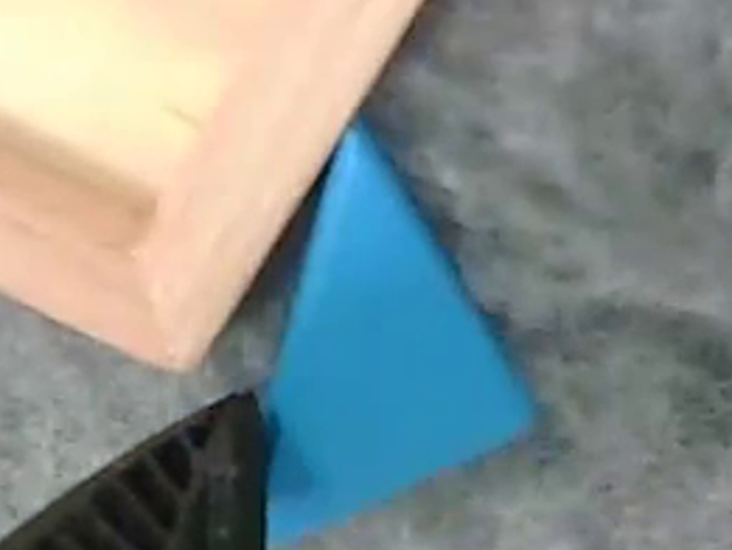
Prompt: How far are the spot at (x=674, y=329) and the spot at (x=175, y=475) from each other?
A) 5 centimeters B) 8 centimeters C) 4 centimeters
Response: A) 5 centimeters

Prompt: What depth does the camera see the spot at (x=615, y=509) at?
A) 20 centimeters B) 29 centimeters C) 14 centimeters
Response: C) 14 centimeters

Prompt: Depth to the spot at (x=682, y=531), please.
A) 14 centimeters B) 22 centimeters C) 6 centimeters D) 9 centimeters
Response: A) 14 centimeters

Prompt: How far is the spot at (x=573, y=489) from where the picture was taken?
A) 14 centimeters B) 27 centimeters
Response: A) 14 centimeters

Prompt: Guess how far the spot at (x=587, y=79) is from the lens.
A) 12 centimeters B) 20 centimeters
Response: A) 12 centimeters

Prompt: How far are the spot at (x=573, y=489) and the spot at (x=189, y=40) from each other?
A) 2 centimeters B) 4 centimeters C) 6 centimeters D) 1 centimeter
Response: C) 6 centimeters

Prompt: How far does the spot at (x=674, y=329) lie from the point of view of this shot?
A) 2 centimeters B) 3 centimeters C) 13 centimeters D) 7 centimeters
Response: C) 13 centimeters

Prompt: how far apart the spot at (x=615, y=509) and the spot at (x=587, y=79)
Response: 5 centimeters

